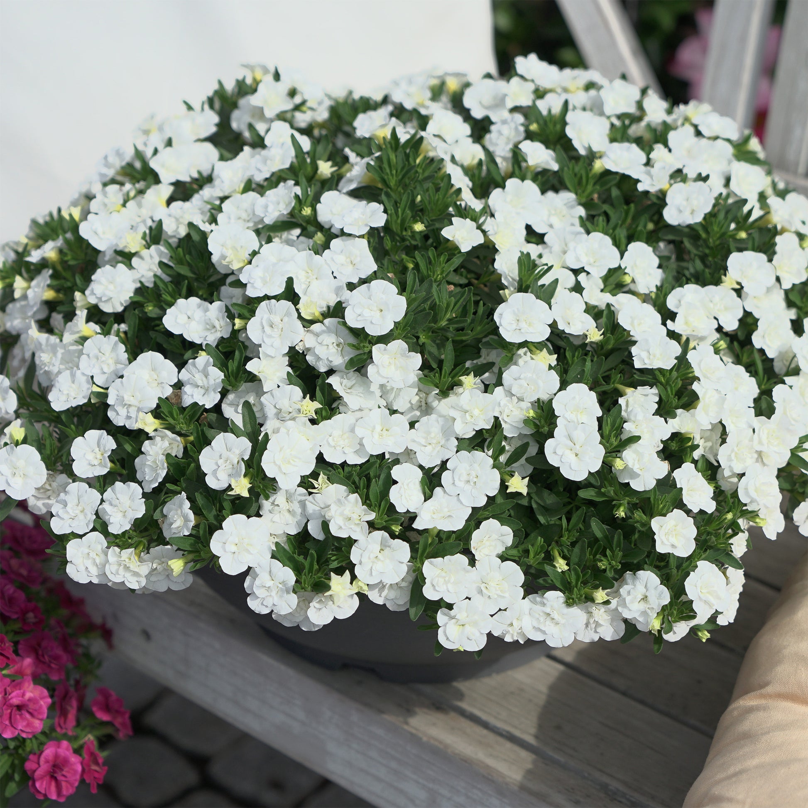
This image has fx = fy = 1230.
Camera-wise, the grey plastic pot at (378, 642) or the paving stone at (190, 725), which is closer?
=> the grey plastic pot
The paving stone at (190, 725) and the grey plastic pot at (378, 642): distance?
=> 45.1 cm
